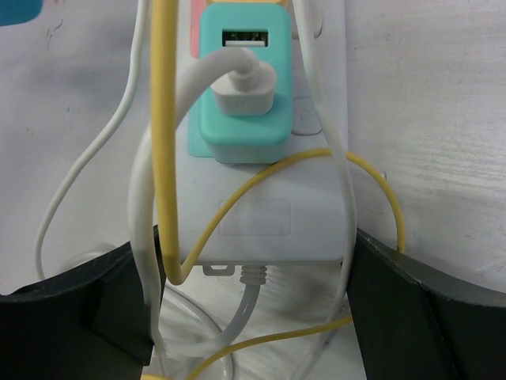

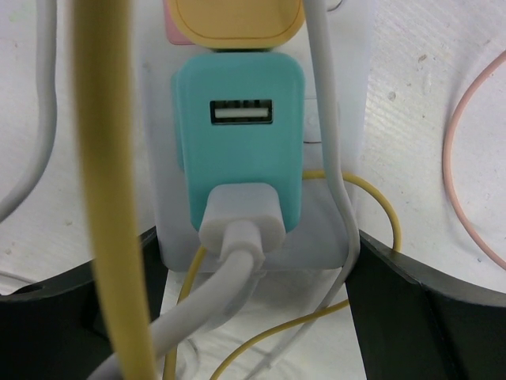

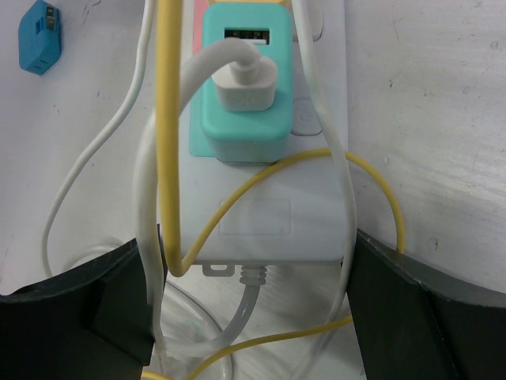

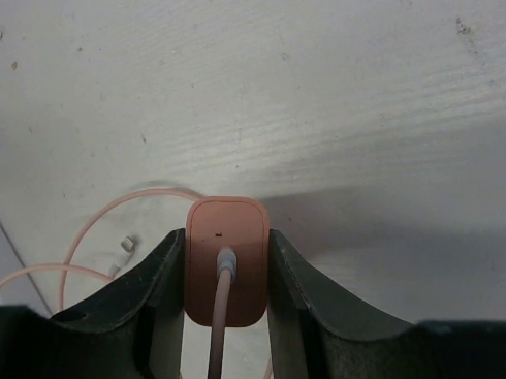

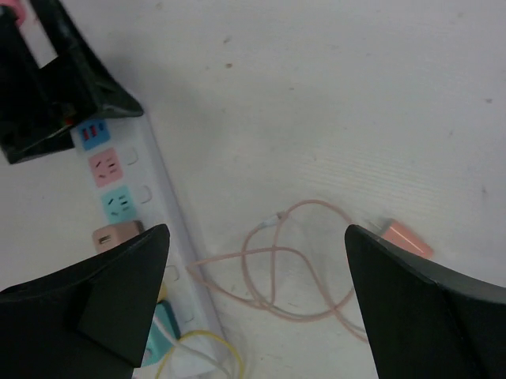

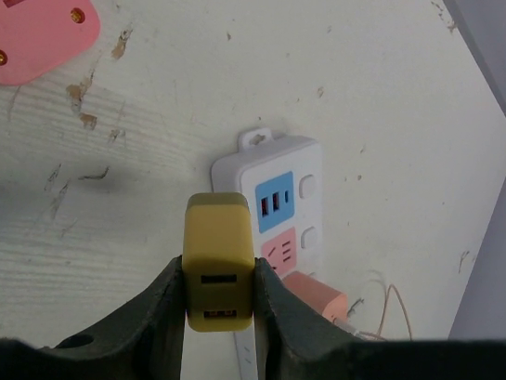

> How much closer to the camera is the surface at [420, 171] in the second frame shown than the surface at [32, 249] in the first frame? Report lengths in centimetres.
16.7
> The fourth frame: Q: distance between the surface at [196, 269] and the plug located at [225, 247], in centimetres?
1.3
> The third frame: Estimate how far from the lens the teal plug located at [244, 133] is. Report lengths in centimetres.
8.5
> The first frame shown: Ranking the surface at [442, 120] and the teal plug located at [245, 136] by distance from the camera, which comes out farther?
surface at [442, 120]
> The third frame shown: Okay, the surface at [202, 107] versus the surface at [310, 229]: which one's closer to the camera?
surface at [202, 107]
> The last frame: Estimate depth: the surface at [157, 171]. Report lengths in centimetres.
20.9
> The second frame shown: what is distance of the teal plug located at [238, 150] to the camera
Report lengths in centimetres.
9.6
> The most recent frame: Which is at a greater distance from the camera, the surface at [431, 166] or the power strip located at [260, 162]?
surface at [431, 166]
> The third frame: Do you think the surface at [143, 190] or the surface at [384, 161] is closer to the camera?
surface at [143, 190]
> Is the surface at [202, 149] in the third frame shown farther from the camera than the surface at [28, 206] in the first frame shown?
No.
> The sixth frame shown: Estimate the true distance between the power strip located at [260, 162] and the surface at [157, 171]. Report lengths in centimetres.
6.1
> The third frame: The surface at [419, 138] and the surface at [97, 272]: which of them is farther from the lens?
surface at [419, 138]
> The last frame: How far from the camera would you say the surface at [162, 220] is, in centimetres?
21.9
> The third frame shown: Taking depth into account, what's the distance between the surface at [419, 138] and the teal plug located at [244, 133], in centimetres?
9.0
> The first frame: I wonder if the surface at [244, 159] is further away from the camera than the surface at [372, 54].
No.
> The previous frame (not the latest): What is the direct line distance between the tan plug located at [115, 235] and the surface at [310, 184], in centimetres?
18.6
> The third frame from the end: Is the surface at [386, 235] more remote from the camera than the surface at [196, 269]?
Yes.
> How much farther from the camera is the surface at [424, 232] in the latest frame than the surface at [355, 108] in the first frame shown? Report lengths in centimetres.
36.1
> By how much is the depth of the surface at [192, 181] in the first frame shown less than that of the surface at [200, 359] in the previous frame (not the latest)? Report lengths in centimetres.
18.3
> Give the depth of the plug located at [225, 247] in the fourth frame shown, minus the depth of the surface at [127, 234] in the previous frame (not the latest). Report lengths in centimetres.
-14.6
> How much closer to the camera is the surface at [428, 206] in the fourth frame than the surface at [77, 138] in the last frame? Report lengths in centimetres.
2.5
